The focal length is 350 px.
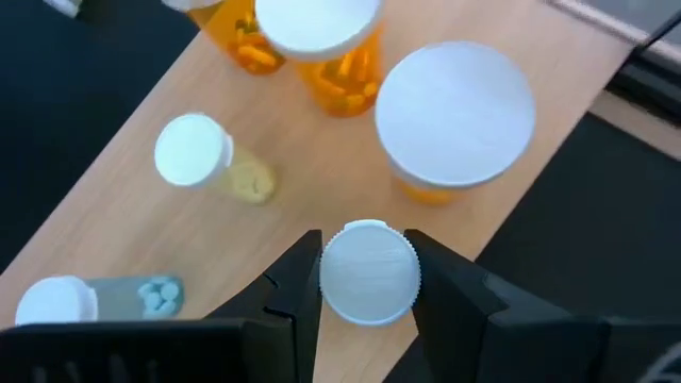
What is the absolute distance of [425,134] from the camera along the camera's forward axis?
0.334 ft

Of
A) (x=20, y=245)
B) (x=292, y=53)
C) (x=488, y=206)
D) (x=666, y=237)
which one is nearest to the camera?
(x=292, y=53)

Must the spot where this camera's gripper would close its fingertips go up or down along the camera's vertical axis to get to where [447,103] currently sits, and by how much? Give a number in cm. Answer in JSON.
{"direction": "up", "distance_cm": 4.4}

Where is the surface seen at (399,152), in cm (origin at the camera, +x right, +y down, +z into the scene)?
(1.8, -1.1, 10.2)

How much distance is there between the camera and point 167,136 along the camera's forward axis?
123 mm

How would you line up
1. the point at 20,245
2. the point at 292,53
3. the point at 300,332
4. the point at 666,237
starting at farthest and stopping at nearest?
the point at 20,245 > the point at 666,237 > the point at 292,53 > the point at 300,332

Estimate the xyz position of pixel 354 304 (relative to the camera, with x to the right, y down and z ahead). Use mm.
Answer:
(4, 29, 86)

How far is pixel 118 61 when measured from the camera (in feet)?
0.883

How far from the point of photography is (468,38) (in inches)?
6.82

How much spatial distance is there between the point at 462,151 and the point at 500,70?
27 mm

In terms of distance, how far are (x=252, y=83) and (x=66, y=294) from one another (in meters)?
0.129

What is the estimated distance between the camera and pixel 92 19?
281 millimetres

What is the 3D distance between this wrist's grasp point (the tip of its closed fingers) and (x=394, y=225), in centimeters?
5.7

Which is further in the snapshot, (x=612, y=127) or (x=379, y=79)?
(x=612, y=127)

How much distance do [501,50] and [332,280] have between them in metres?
0.147

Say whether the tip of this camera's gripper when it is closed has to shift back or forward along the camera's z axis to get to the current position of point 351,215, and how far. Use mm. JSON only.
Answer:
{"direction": "forward", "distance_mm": 60}

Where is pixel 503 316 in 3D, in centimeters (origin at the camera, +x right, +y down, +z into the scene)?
(2.9, 2.2, 6.1)

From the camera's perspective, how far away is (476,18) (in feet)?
0.573

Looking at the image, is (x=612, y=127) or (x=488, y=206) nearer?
(x=488, y=206)

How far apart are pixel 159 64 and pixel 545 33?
0.841 ft

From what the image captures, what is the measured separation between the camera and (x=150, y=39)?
26.7 cm

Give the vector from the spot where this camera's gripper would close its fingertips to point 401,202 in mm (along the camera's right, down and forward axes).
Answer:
(20, -12, 56)

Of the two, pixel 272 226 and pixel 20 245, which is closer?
pixel 272 226

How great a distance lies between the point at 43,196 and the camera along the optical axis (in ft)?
0.846

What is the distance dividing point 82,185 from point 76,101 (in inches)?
4.36

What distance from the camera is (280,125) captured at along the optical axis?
18.5 centimetres

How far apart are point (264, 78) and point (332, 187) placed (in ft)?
0.243
